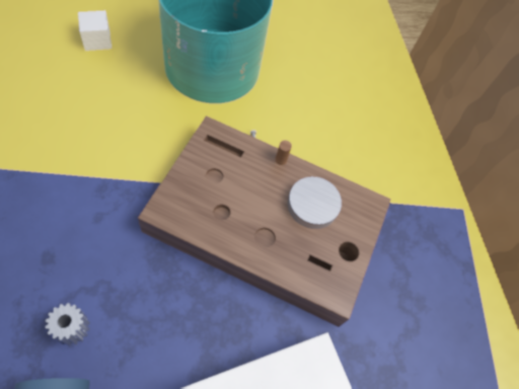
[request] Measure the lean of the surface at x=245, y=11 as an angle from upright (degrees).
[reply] 1
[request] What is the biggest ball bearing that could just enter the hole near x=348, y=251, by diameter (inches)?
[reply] 0.6
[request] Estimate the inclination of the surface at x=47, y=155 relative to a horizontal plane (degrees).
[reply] 0
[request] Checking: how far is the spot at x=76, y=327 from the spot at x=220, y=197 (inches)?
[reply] 5.4
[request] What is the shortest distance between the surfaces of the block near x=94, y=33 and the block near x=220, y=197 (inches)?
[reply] 5.3
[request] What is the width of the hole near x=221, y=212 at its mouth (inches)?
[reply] 0.5
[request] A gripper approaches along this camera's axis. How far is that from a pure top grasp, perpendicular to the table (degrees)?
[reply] 29
